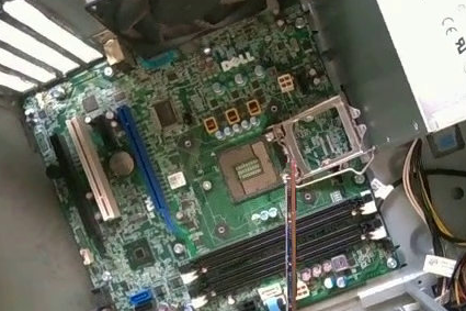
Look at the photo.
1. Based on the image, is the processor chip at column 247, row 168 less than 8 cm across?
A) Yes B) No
A) Yes
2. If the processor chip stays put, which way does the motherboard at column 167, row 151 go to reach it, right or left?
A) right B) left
A) right
